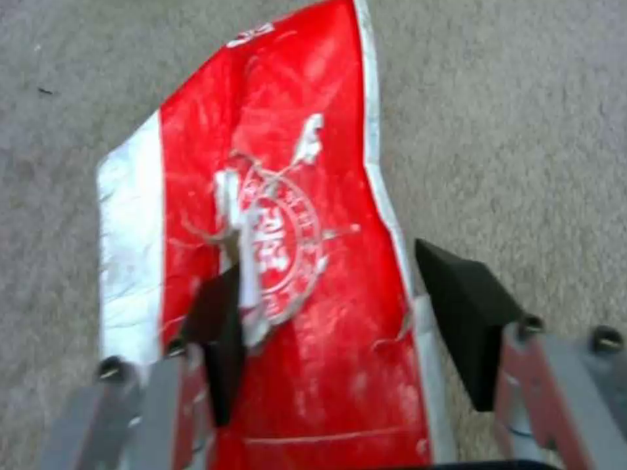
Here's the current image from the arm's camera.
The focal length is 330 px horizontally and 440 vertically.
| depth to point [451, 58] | 19 cm |
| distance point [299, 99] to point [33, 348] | 14 cm |
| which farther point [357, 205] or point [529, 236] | point [529, 236] |
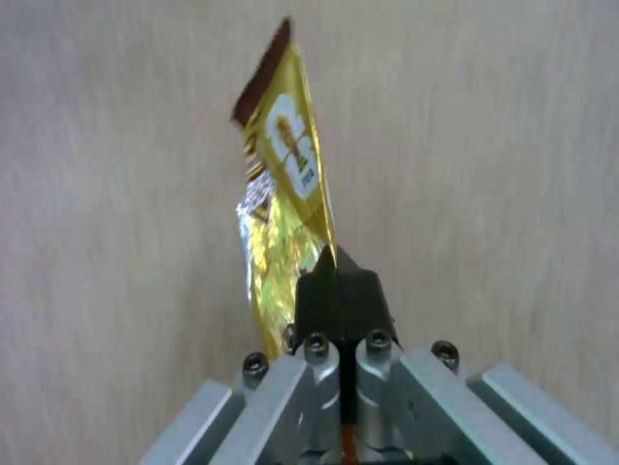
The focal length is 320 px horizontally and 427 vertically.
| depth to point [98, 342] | 16 cm |
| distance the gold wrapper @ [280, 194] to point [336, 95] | 10 cm |
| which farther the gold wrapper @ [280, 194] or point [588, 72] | point [588, 72] |
